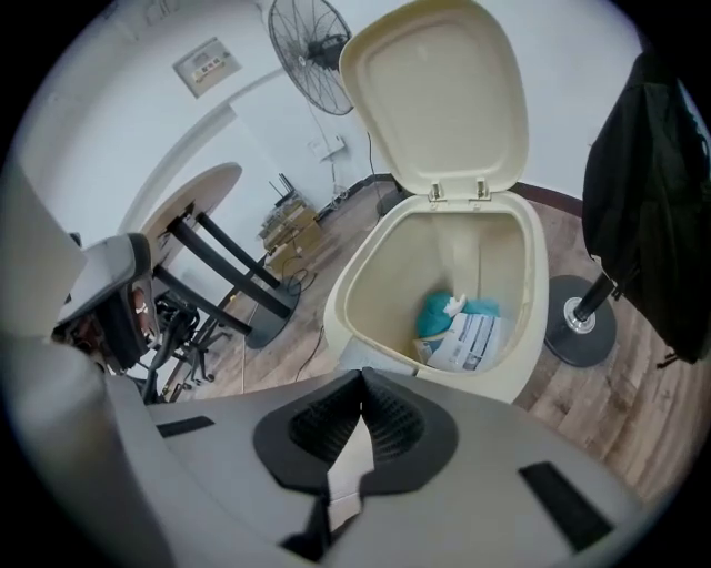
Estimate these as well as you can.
Of the two, the point at [256, 193] and the point at [399, 179], the farther is the point at [256, 193].
The point at [244, 302] lies at roughly 1.59 metres from the camera.
Checking the point at [218, 350] against the point at [199, 298], the one with less depth is the point at [199, 298].
Taking depth into account, the point at [399, 179] and the point at [256, 193] are 1.85 metres apart.
Measured point to point, the point at [199, 298] and the point at [218, 350] are 0.73 metres apart.
The Euclidean distance from the point at [203, 287] to the point at [244, 302] measures 0.72 metres.
